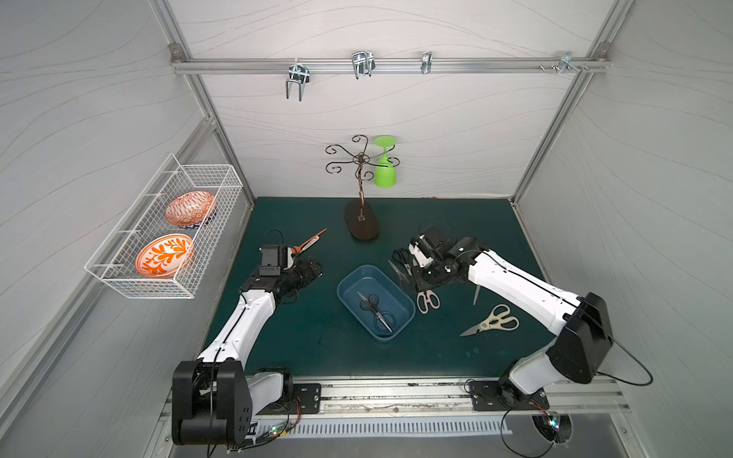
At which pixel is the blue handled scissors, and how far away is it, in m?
(384, 322), 0.871 m
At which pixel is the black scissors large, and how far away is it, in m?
(379, 316), 0.883 m
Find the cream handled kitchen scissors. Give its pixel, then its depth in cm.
(472, 331), 86.6 cm
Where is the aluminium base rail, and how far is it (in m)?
(344, 398), 0.767 m
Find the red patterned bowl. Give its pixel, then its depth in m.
(188, 210), 0.739 m
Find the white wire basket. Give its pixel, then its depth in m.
(166, 246), 0.648 m
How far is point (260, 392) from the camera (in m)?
0.55
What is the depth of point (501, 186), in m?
1.23
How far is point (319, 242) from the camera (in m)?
1.10
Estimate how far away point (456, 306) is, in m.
0.92
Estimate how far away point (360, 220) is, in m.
1.15
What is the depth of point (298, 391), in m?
0.76
